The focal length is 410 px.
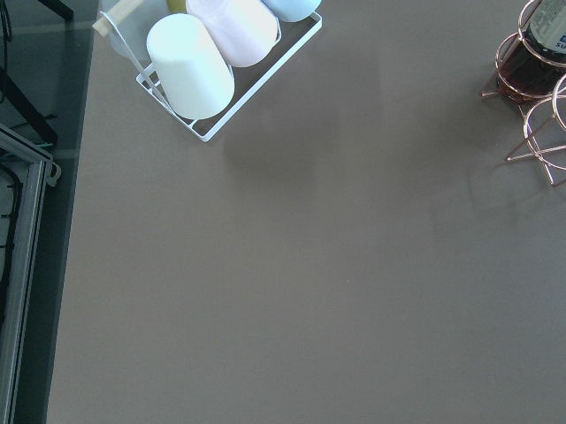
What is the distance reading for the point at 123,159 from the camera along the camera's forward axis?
1.742 ft

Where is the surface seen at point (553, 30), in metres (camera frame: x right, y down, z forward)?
(0.255, -0.174, 0.387)

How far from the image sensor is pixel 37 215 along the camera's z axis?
1.365 m

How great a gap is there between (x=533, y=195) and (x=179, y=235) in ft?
1.375

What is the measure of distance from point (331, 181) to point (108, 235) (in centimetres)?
28.2

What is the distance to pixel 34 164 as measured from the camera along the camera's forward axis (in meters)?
1.384

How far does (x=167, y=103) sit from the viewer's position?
0.522 meters

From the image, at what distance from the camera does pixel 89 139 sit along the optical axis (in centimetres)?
54.1

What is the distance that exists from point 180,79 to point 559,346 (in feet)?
1.571

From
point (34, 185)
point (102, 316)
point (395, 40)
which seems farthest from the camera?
point (34, 185)

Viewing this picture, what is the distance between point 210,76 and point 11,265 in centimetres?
123.5

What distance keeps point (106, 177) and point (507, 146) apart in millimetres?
497

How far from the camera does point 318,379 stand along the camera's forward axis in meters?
0.449

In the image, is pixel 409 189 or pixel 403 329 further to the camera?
pixel 409 189

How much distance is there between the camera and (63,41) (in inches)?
64.14

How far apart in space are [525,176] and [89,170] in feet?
1.759

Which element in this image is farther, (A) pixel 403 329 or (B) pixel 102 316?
(B) pixel 102 316

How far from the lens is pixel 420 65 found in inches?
20.75

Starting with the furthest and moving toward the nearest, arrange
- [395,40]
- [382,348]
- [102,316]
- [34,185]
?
[34,185]
[395,40]
[102,316]
[382,348]

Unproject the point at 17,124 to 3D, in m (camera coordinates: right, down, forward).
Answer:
(-0.973, -0.327, 1.498)

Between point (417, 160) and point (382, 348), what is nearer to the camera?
point (382, 348)

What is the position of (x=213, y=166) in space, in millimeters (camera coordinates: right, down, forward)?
(-88, -61, 520)

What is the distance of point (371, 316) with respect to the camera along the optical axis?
0.459m
